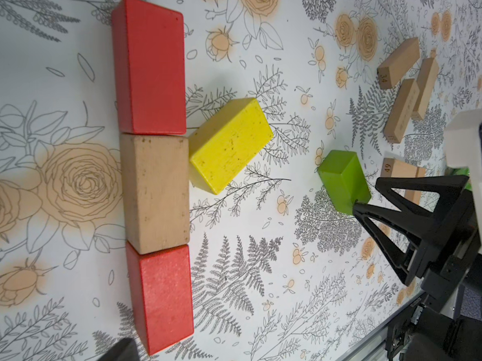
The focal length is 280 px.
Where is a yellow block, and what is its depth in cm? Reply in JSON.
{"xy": [235, 133], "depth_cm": 17.3}
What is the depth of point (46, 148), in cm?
13.8
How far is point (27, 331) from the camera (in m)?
0.14
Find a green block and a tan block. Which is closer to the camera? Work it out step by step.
Green block: pixel (341, 174), depth: about 25.7 cm
Tan block: pixel (153, 157), depth: about 14.4 cm
Depths: 14.4 < 25.7
Closer to the camera: tan block
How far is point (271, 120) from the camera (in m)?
0.23
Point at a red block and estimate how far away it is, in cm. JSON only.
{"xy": [148, 36], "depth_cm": 13.3}
